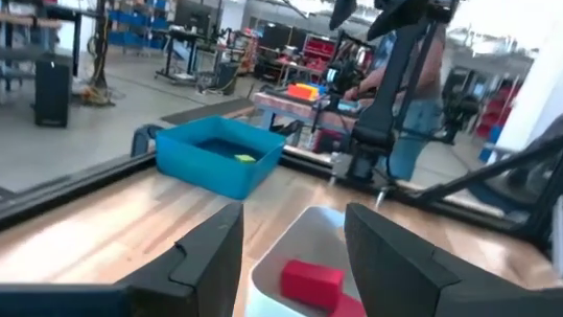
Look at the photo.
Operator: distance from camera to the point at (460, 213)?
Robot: The estimated depth of the point at (460, 213) from the camera is 722 mm.
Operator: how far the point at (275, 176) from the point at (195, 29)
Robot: distance from the point at (275, 176) to the point at (195, 29) is roughly 4472 mm
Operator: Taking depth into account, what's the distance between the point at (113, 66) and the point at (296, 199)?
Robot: The 3D distance between the point at (113, 66) and the point at (296, 199) comes to 5163 mm.
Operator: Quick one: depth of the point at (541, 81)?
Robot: Relative to the camera, the point at (541, 81) sits at a depth of 2184 mm.
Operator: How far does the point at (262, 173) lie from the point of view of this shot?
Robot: The camera sees the point at (262, 173) at a depth of 642 mm.
